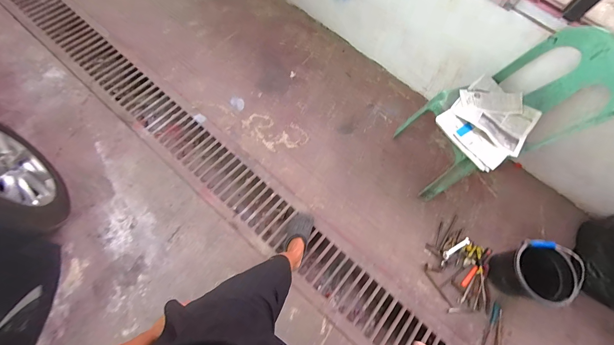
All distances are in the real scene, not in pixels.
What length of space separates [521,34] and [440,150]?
0.659 metres

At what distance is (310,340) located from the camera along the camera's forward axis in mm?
1224

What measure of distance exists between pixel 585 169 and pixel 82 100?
283.4cm

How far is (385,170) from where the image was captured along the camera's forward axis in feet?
5.096

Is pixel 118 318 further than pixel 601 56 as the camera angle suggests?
Yes

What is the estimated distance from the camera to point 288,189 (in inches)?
58.72

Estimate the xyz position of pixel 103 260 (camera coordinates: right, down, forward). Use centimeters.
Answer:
(-104.6, 45.5, 140.5)

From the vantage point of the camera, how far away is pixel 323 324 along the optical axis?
4.114ft

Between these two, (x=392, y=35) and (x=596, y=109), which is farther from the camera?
(x=392, y=35)

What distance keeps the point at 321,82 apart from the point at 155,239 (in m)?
1.312

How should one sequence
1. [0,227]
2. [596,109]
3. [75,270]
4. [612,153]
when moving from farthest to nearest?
1. [75,270]
2. [612,153]
3. [596,109]
4. [0,227]

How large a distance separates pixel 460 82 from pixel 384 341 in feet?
4.515

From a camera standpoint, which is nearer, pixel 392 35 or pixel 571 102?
pixel 571 102

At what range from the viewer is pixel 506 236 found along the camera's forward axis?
1.493 metres

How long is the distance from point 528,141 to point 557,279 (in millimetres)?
616

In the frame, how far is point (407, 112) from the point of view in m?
1.721

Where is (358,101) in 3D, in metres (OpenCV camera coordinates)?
(0.322, -0.448, 1.718)

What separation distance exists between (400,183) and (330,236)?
0.494 m

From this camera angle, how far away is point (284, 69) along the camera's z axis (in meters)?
1.777

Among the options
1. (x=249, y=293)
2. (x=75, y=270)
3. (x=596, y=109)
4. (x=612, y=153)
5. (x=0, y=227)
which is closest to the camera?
(x=249, y=293)

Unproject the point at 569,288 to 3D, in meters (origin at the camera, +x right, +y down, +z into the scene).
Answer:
(1.125, 0.499, 1.169)

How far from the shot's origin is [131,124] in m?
1.473

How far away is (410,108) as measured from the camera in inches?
68.54
